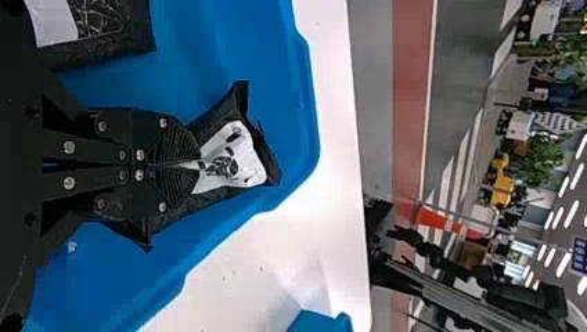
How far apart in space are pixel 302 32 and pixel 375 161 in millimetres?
2260

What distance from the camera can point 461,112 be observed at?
4.60 metres

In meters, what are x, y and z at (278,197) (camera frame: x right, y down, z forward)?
(-0.013, 0.028, 0.256)

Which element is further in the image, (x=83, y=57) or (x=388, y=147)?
(x=388, y=147)

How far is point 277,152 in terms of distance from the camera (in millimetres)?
288

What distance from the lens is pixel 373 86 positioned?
2.13 meters

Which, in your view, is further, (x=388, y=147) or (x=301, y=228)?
(x=388, y=147)

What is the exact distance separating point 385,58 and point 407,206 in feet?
6.59

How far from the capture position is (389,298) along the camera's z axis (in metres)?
4.05

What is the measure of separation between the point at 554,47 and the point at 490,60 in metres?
2.74

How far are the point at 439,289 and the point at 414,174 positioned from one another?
186.5 centimetres

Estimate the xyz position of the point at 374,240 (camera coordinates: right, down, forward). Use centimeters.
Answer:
(51.9, 48.5, 192.7)

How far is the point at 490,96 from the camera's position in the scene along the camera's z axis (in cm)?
613.0

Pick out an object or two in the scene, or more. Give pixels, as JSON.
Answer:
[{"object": "black packet", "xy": [222, 115]}]

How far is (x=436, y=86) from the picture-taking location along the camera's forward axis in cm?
332.2

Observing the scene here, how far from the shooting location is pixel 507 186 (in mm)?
8029

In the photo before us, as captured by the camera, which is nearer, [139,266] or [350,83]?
[139,266]

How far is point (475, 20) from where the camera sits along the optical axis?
12.856ft
